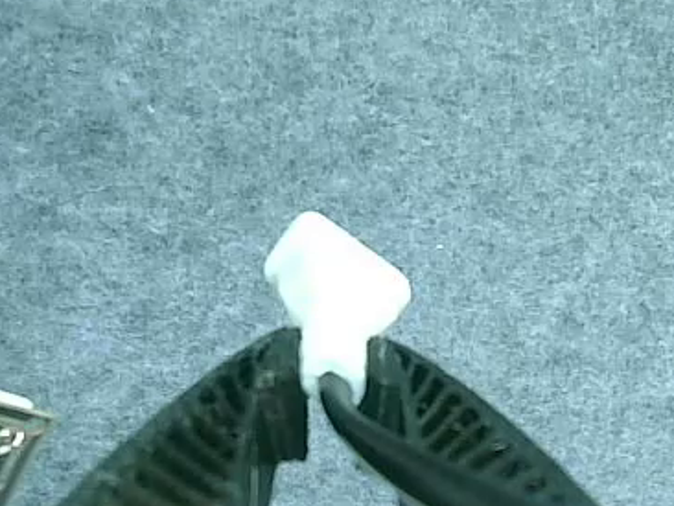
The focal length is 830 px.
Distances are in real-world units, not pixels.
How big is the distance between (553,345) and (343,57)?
0.363 feet

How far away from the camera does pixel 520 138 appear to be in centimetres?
25.0

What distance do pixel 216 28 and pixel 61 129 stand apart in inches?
2.02

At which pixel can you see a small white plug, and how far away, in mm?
(337, 289), 136 mm

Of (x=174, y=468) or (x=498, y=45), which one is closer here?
(x=174, y=468)

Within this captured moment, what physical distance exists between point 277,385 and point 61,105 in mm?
149

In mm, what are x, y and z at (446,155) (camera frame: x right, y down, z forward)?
(33, -30, 248)

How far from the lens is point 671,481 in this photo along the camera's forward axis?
0.269 m

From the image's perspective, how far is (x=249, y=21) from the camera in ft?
0.777

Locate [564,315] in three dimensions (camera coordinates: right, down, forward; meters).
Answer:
(0.072, 0.020, 0.259)

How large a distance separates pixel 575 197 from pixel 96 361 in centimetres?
15.1

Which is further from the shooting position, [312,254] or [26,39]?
[26,39]

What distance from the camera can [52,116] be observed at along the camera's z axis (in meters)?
0.236

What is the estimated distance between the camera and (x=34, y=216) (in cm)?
23.9

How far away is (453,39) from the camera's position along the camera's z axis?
0.801 feet

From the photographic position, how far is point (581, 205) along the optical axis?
10.03 inches

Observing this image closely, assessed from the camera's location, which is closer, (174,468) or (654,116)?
(174,468)

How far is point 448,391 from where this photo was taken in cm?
11.5
